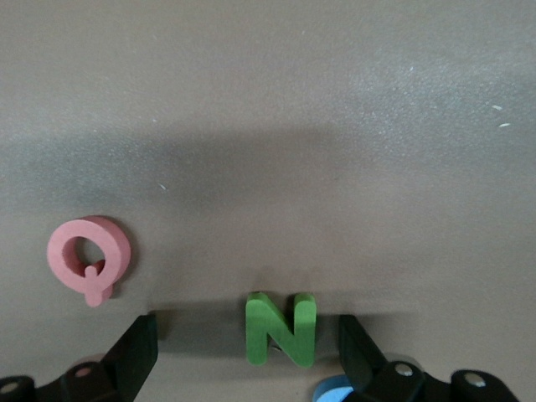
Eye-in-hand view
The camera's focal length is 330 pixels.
1. Please estimate the fingertips' distance from the pink Q-shaped letter at (94, 280).
A. 47 mm
B. 116 mm
C. 74 mm
C.
